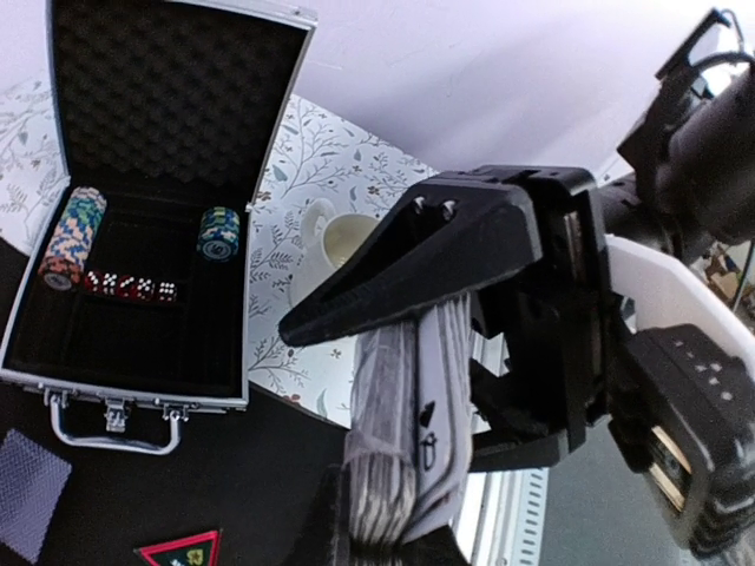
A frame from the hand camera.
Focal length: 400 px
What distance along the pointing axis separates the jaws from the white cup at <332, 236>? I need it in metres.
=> roughly 0.285 metres
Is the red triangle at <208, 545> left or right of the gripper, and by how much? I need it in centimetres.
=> left 12.1 centimetres
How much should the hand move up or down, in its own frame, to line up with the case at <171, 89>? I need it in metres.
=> up 0.108 metres
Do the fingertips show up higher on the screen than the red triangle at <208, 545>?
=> yes
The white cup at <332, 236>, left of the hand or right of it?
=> left
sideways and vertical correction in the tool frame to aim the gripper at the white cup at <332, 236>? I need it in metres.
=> left 0.040 metres / down 0.036 metres
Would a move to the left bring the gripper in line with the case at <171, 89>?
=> yes
